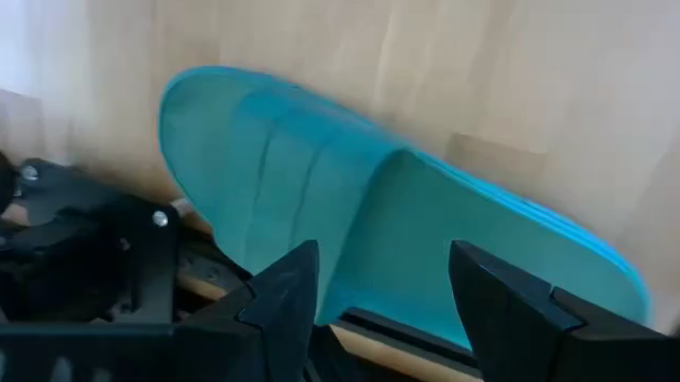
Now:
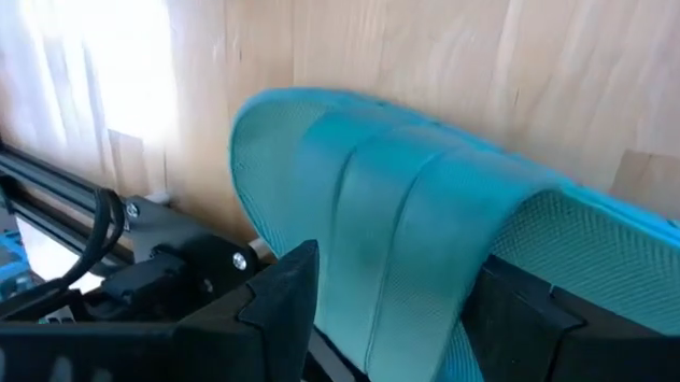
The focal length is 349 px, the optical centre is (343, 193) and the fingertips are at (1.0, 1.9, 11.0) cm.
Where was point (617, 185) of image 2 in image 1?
[448, 156]
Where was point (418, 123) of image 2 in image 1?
[323, 104]
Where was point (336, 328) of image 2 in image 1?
[255, 265]
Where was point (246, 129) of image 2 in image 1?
[176, 100]
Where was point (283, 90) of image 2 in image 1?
[212, 69]
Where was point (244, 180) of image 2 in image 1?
[171, 143]
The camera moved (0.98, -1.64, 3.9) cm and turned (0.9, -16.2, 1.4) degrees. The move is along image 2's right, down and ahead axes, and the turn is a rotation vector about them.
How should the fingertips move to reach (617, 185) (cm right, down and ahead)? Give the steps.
Same point in image 1: (448, 156)
Lens distortion: small
With the camera's turn undone = (448, 156) rotated by (-0.9, 16.2, -1.4) degrees = (568, 153)
Shift in x = 568 - 617 = -49 px
Pixels from centre = 568 - 343 = 225 px
Depth = (focal length * move right - pixels from centre * move ahead) / shift = (349 * 0.98 - 225 * 3.9) / (-49) = (342.02 - 877.5) / (-49) = -535.48 / (-49) = 10.9 cm
Right of the camera ~ 8.7 cm
Down from the camera ~ -0.2 cm
Offset = (right, down, depth) - fingertips = (8.7, -0.2, 10.9) - (1.0, 1.9, 11.0) = (7.7, -2.1, -0.1) cm
If I closed now, would that point be between the fingertips? no
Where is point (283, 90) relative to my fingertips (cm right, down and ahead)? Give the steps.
Same point in image 1: (212, 69)
Lens distortion: small
With the camera's turn undone = (212, 69) rotated by (-0.9, 16.2, -1.4) degrees = (314, 84)
Shift in x = 314 - 283 = 31 px
Pixels from centre = 314 - 343 = -29 px
Depth = (focal length * move right - pixels from centre * move ahead) / shift = (349 * 0.98 - (-29) * 3.9) / 31 = (342.02 - (-113.1)) / 31 = 455.12 / 31 = 14.7 cm
Right of the camera = (x - centre x) * depth / focal length = (283 - 343) * 14.7 / 349 = -2.5 cm
Down from the camera = (y - centre y) * depth / focal length = (90 - 193) * 14.7 / 349 = -4.3 cm
Offset = (right, down, depth) - fingertips = (-2.5, -4.3, 14.7) - (1.0, 1.9, 11.0) = (-3.5, -6.2, 3.7) cm
If I closed now, would that point be between the fingertips? no
